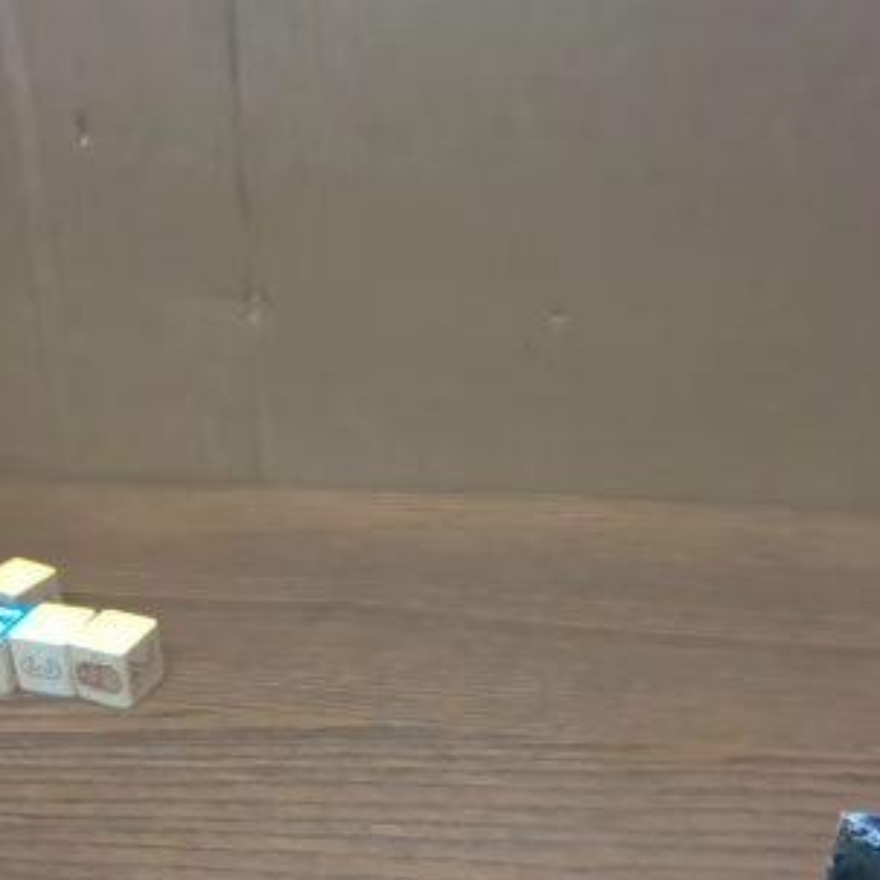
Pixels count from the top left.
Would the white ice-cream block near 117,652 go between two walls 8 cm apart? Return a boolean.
True

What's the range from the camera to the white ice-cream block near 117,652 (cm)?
~41.5 cm

